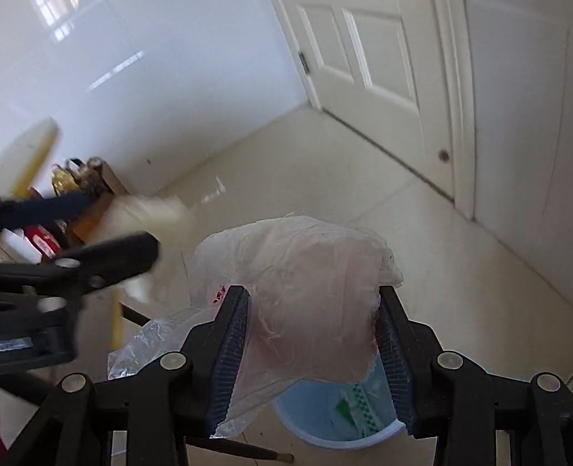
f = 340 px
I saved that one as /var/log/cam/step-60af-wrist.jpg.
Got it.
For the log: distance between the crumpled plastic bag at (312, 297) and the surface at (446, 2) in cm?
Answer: 55 cm.
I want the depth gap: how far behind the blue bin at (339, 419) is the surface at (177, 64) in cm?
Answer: 54 cm.
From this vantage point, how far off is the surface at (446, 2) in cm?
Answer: 42 cm.
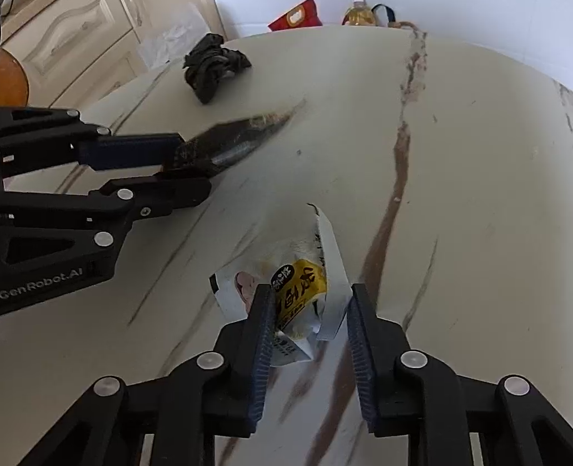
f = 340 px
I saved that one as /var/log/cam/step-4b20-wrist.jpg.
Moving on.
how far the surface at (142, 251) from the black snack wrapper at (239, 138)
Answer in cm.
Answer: 8 cm.
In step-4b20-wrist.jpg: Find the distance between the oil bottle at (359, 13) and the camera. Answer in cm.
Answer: 83 cm.
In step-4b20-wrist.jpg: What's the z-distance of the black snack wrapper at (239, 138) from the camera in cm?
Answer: 18 cm.
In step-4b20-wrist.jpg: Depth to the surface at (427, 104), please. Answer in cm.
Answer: 17 cm.
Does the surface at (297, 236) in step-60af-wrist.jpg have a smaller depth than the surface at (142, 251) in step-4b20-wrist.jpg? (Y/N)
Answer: Y.
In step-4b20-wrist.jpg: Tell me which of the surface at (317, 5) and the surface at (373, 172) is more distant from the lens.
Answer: The surface at (317, 5).
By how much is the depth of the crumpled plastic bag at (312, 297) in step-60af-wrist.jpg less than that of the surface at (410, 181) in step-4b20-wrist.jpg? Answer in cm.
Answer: 3 cm.
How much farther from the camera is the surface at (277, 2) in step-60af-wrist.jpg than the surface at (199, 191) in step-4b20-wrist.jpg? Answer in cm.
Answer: 90 cm.
